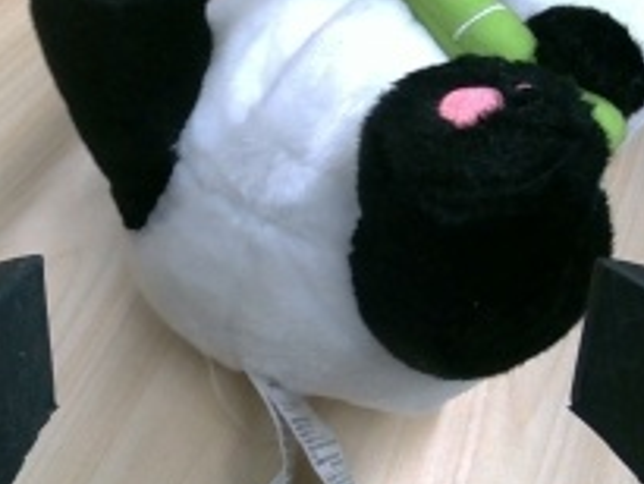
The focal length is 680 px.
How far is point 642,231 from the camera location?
30.2 centimetres

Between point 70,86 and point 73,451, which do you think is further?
point 73,451

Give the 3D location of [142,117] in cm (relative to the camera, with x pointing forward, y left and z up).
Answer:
(17.1, 4.6, 3.2)

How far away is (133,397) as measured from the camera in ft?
0.71

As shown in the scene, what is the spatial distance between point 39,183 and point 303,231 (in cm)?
13.6

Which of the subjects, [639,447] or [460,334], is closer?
[639,447]

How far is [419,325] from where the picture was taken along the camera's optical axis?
15.1cm

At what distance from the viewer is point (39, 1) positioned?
161mm

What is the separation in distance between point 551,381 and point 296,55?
15.5cm

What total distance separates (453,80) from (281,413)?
10.1 centimetres

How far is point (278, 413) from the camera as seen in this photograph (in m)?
0.19

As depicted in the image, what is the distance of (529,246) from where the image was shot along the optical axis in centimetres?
13.4

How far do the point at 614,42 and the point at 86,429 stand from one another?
0.18 meters

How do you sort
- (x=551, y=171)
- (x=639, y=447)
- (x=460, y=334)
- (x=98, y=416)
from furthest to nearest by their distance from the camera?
(x=98, y=416), (x=460, y=334), (x=551, y=171), (x=639, y=447)

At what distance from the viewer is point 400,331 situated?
0.512 feet

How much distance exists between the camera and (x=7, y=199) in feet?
0.81

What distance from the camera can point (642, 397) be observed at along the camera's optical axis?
78 millimetres

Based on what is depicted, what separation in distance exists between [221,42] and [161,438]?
122mm

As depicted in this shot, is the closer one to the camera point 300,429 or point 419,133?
point 419,133

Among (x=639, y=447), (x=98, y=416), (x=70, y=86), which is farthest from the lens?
(x=98, y=416)

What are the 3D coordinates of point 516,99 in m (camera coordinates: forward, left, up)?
(0.133, -0.036, 0.027)

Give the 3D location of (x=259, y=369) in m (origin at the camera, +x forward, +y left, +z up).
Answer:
(0.191, 0.018, -0.036)

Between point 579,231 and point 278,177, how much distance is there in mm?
68
